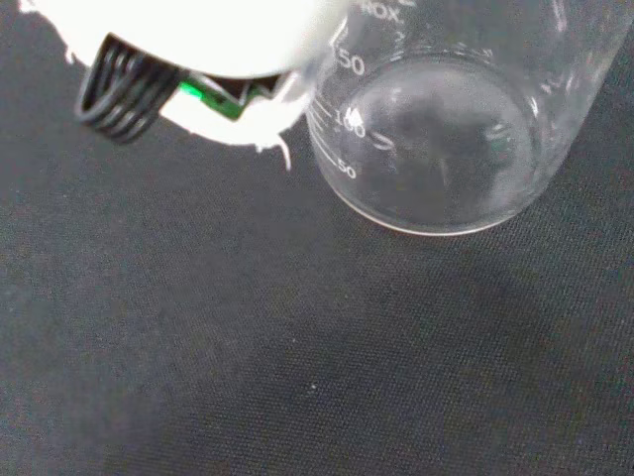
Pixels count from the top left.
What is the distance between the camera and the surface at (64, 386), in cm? Estimated at 15 centimetres.
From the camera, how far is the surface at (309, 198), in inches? I'd estimate 7 inches.
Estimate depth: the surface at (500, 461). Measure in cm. I'd say 13 centimetres.
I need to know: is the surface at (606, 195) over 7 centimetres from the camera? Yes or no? yes
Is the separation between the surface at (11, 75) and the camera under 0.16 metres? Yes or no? no
